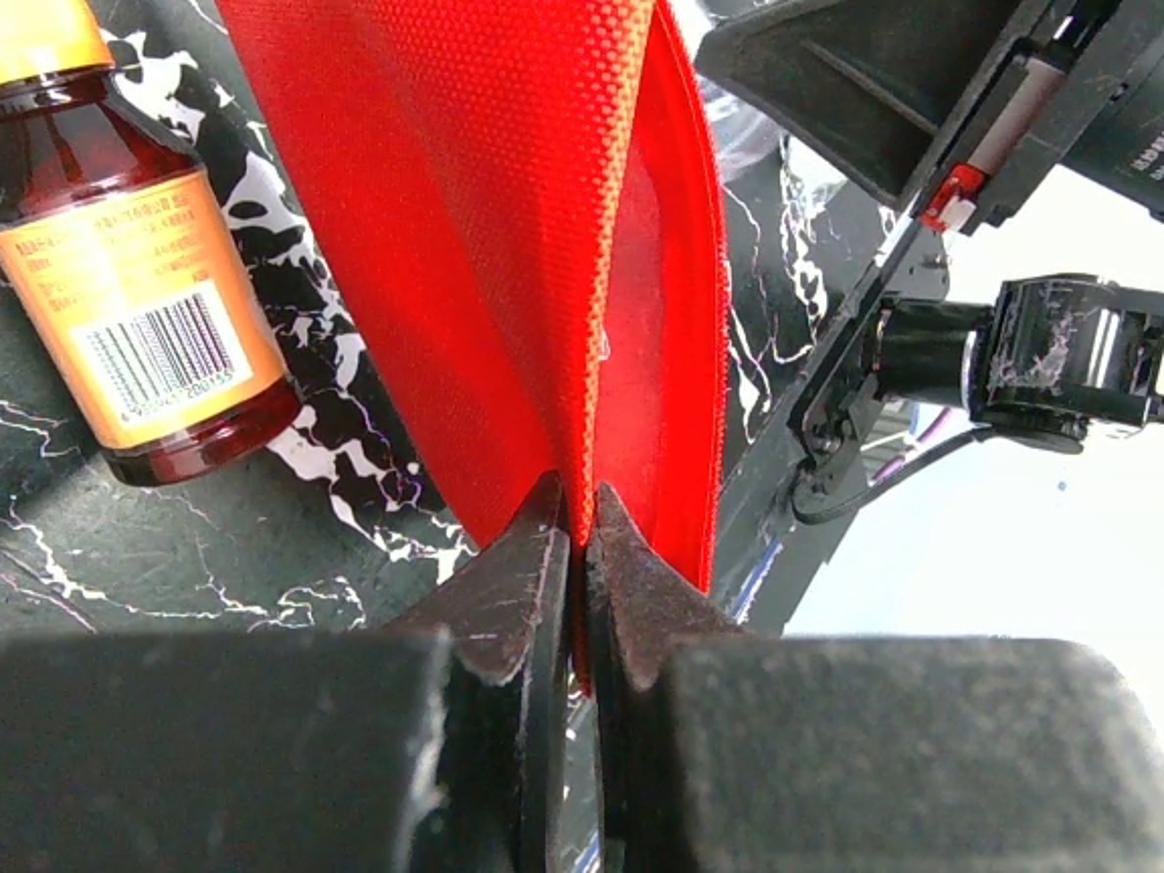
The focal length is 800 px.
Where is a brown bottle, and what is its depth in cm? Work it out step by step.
Location: (91, 205)
Endpoints: (8, 276), (201, 166)
Apparent size = √((201 − 8)² + (276 − 166)²) = 222 px
Physical size ≈ 4.2 cm
Distance = focal length × physical size / apparent size = 800 × 4.2 / 222 = 15.1 cm
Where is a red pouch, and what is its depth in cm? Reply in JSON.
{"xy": [469, 69], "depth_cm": 9.3}
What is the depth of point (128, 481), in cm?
17.2
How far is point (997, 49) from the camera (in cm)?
17.7
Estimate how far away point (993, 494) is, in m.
0.736
